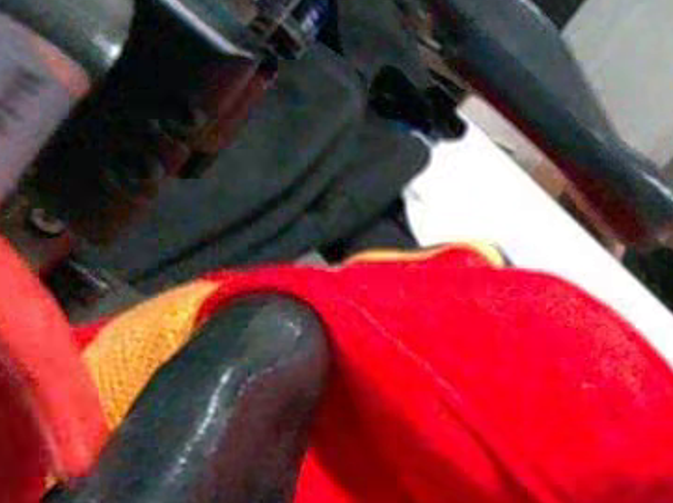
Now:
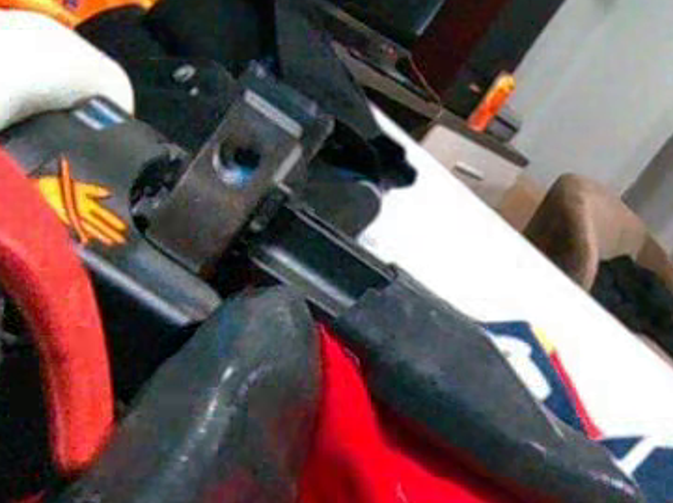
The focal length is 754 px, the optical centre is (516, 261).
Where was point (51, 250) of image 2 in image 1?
moved
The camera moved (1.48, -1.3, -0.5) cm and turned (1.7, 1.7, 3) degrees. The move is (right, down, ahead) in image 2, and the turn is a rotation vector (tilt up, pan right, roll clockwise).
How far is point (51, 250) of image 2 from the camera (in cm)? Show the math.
Same point in image 1: it moved, so can't triangulate
Depth by eye ≈ 7.6 cm
